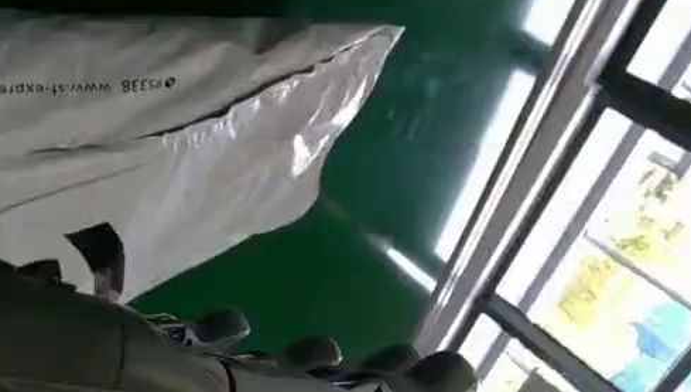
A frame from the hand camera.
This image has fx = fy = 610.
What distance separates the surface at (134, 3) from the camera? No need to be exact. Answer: approximately 0.2m
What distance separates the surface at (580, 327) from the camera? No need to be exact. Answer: approximately 3.2m
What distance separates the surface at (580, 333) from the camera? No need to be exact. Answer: approximately 3.2m
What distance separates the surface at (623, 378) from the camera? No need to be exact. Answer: approximately 3.1m
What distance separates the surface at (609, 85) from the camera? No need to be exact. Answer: approximately 3.0m
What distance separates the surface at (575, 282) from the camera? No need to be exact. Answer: approximately 3.2m
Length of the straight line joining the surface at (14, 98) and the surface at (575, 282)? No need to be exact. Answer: approximately 3.4m
